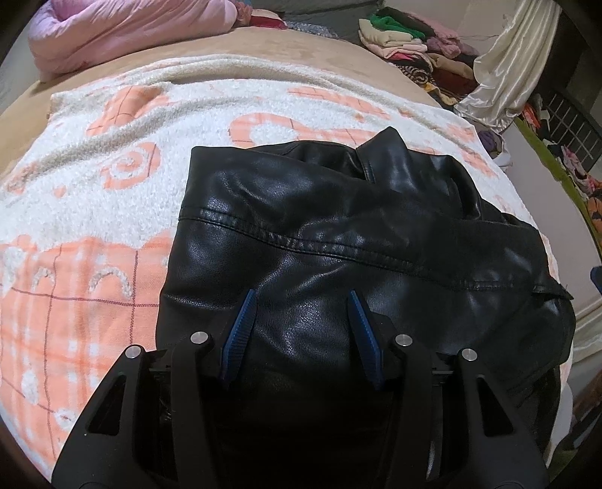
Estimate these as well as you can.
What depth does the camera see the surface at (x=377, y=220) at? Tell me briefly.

14.0 cm, roughly.

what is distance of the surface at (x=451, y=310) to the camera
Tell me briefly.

Roughly 13.1 cm from the viewpoint.

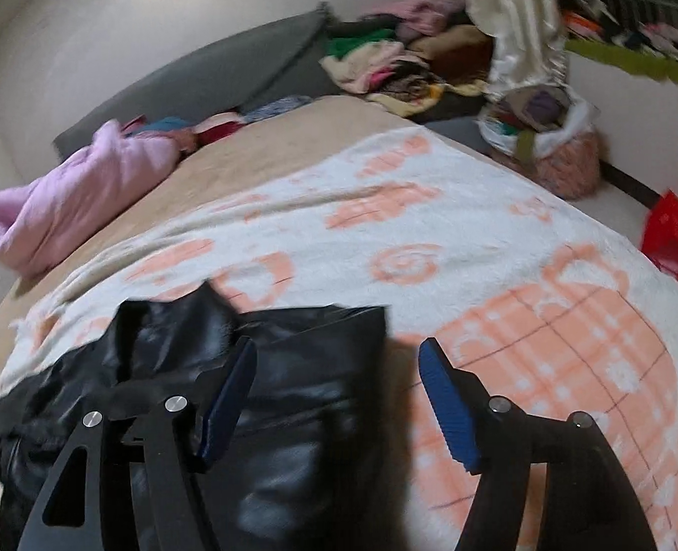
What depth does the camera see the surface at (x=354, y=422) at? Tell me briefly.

13.8 cm, roughly.

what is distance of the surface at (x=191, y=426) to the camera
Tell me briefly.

Roughly 7.2 cm from the viewpoint.

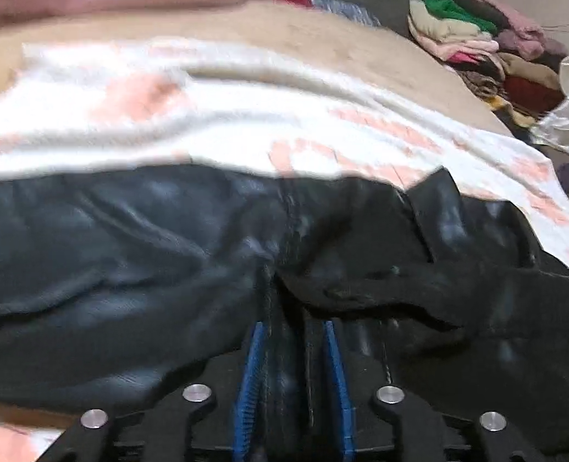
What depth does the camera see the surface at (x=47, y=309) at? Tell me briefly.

13.2 cm, roughly.

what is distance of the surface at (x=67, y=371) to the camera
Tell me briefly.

Roughly 11.7 cm from the viewpoint.

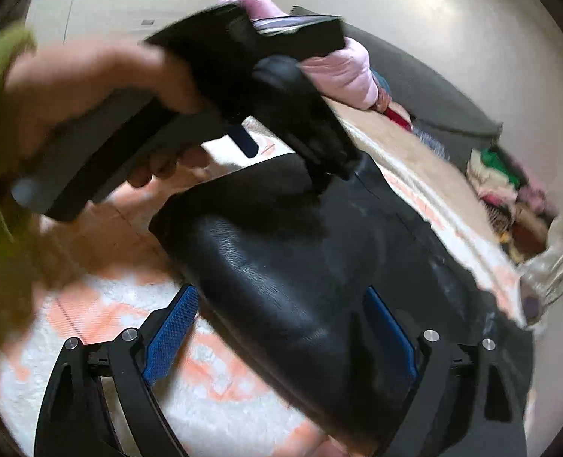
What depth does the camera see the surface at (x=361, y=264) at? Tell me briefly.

15.7 cm, roughly.

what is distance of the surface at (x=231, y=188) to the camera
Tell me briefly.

Roughly 15.7 cm from the viewpoint.

